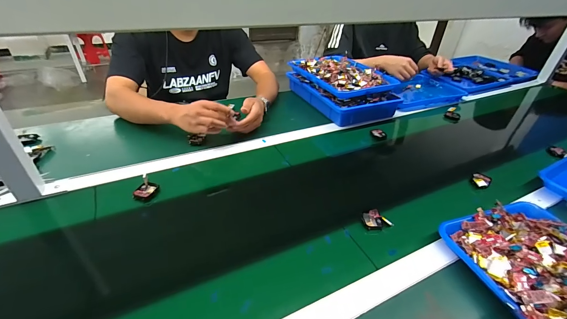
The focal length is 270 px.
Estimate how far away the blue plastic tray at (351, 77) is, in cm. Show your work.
Edges: (288, 62), (400, 83)
Real span ≈ 38.3 cm
Apparent span = √((400 - 288)² + (83 - 62)²) = 114 px
Depth = focal length · real span / apparent span = 270 · 38.3 / 114 = 90.7 cm
